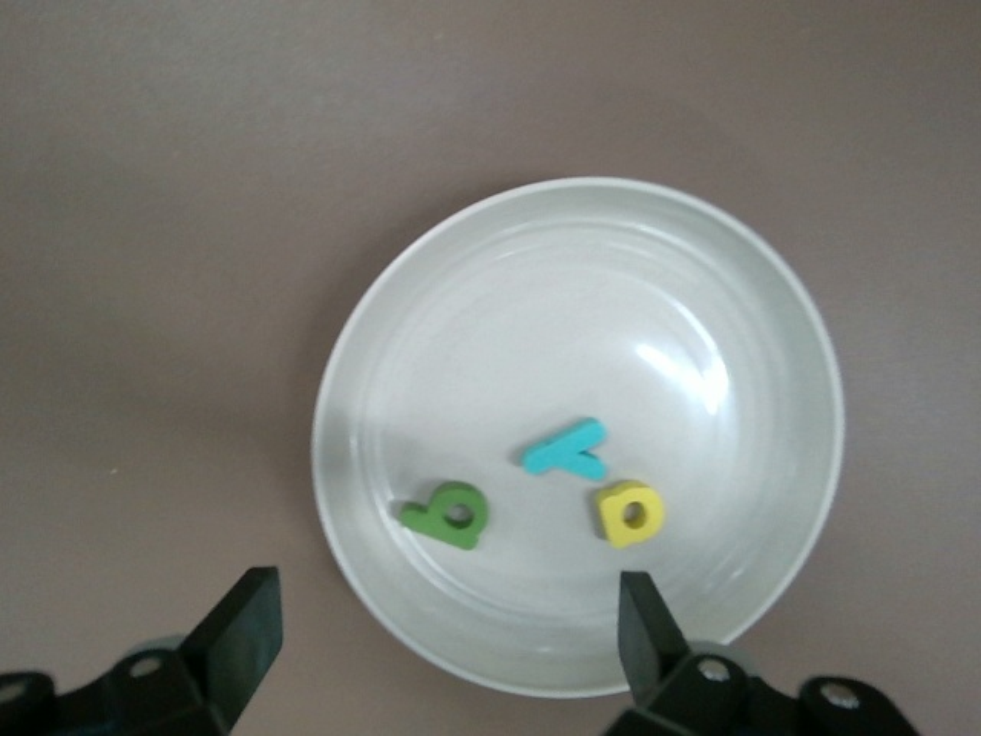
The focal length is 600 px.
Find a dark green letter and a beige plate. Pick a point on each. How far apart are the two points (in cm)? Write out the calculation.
Dark green letter: at (449, 515), depth ≈ 23.9 cm
Beige plate: at (506, 339), depth ≈ 22.9 cm
Difference in the image plane ≈ 7.4 cm
Depth difference = 23.9 - 22.9 = 1.0 cm
Distance = sqrt(difference in the image plane^2 + depth difference^2) = sqrt(7.4^2 + 1.0^2) = 7.5 cm
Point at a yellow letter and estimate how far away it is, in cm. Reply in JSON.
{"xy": [627, 514], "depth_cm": 24.5}
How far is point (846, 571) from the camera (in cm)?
26.5
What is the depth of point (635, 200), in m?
0.210
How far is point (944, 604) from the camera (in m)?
0.272
